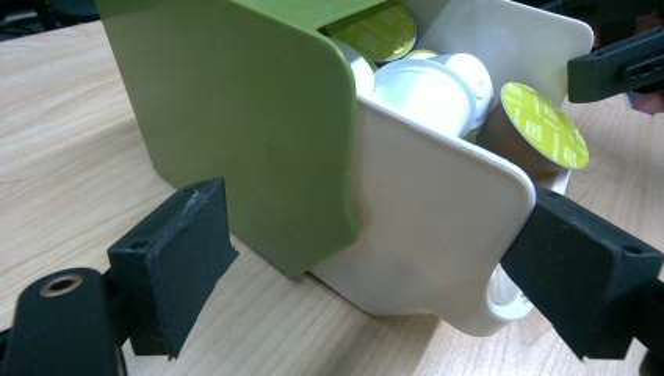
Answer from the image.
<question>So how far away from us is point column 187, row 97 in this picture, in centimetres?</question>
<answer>14.3 centimetres</answer>
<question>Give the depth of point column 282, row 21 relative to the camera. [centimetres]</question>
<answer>9.0 centimetres</answer>
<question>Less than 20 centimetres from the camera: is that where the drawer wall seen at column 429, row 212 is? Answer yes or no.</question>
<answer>yes</answer>
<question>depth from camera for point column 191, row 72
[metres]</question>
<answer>0.131 metres</answer>
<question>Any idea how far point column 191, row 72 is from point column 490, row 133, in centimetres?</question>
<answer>13.7 centimetres</answer>
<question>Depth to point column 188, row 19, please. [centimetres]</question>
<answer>11.4 centimetres</answer>
